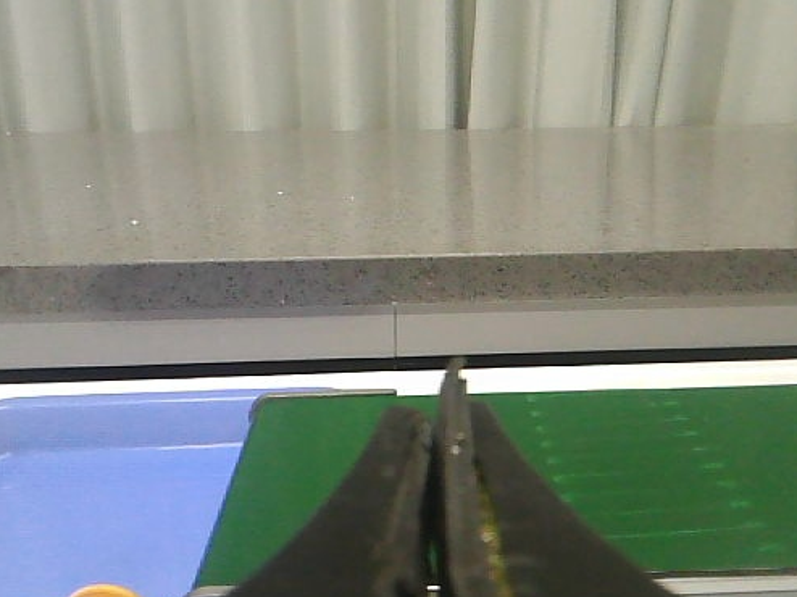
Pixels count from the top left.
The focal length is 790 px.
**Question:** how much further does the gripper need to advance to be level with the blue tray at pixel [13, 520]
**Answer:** Approximately 10.6 inches.

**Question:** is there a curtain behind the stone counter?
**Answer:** Yes, a pale curtain hangs behind the counter.

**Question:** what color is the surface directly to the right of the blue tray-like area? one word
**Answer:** Green

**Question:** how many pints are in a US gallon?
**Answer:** 8 pints

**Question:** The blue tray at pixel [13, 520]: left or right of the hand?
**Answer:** Going by the photo, left.

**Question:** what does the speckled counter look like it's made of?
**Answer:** It looks like polished stone, such as granite or quartz.

